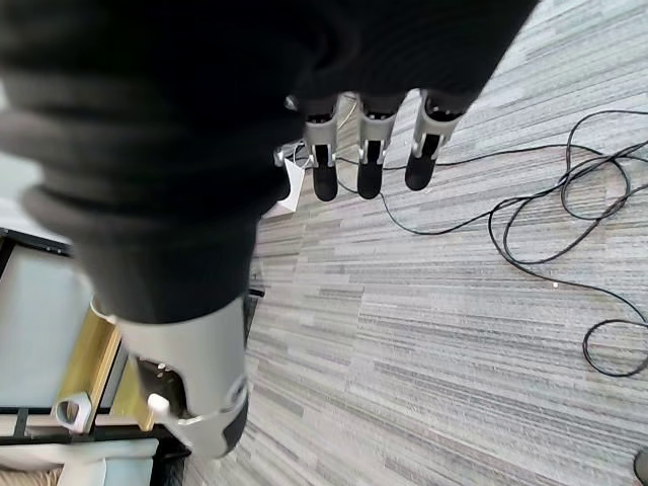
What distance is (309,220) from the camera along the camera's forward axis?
125.9 centimetres

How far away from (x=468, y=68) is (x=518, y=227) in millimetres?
730

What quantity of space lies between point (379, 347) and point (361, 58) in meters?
0.843

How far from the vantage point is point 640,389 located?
47.0 cm

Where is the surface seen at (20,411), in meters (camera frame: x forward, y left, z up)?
(1.012, 0.907, -0.486)

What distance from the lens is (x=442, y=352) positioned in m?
0.714

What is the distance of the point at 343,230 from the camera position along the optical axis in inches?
42.75

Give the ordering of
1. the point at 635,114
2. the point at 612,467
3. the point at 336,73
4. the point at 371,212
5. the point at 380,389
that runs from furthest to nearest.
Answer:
1. the point at 371,212
2. the point at 380,389
3. the point at 635,114
4. the point at 612,467
5. the point at 336,73

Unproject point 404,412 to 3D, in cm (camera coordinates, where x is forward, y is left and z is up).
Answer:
(73.9, -22.3, -35.5)

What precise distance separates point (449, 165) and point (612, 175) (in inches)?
13.27

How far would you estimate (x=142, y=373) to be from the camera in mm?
63

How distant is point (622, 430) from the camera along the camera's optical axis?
1.545 feet

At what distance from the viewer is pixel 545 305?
597mm

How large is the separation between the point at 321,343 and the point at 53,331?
3.107ft

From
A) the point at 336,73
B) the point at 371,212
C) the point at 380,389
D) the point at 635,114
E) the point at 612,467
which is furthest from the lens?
the point at 371,212

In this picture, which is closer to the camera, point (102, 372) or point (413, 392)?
point (413, 392)

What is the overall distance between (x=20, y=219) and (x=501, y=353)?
58.85 inches

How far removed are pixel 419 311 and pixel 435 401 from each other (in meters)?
0.201

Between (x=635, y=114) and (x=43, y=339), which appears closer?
(x=635, y=114)

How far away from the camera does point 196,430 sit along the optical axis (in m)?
0.074

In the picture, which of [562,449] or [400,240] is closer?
[562,449]

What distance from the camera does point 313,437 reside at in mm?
917

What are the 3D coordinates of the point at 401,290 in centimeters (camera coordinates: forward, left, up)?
(84.4, -24.8, -8.4)
